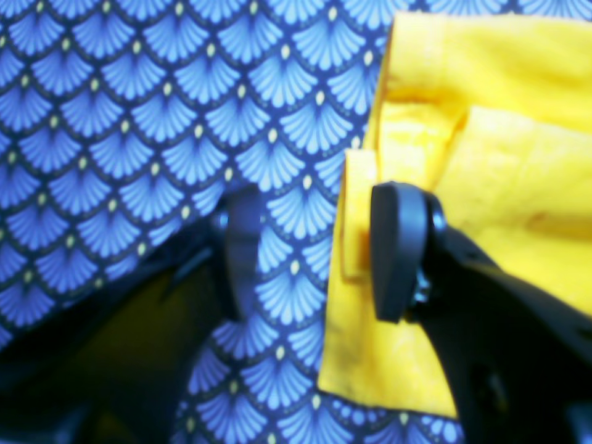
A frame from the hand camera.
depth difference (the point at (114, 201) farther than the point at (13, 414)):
12.8 centimetres
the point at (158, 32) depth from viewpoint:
17.1 centimetres
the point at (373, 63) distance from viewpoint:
15.1 centimetres
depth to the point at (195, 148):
16.4 centimetres
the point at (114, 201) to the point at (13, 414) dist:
14.3 centimetres
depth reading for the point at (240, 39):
16.2 centimetres
